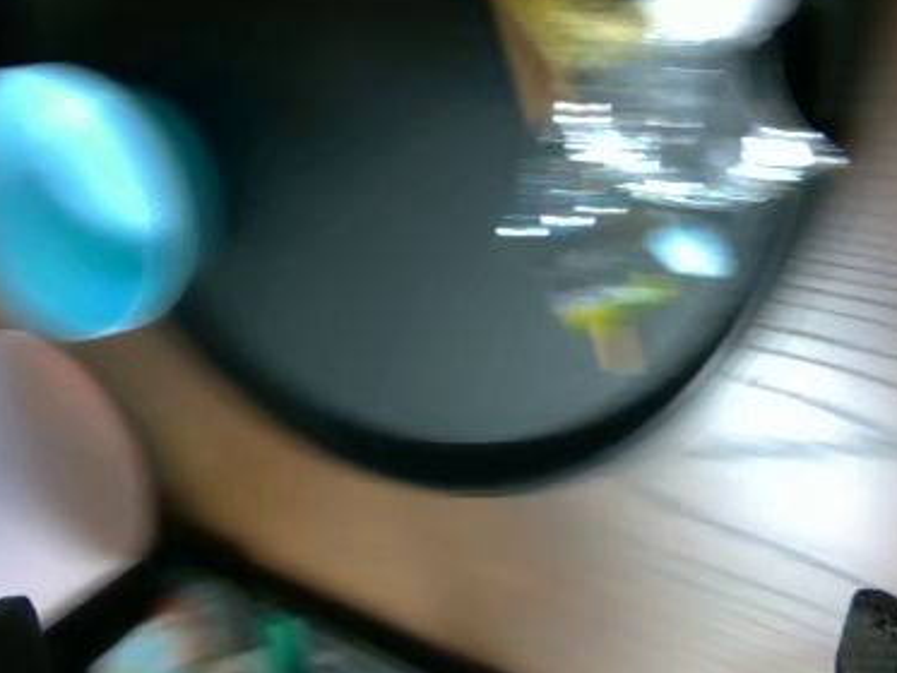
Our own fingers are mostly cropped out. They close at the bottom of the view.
Does the pale blue bowl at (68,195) appear on the right-hand side relative to the gripper?
nope
Determine the axial distance between the fingertips and the pale blue bowl. I need it in cm. Answer in a sentence.
The gripper's remaining advance to be level with the pale blue bowl is 31.5 centimetres.
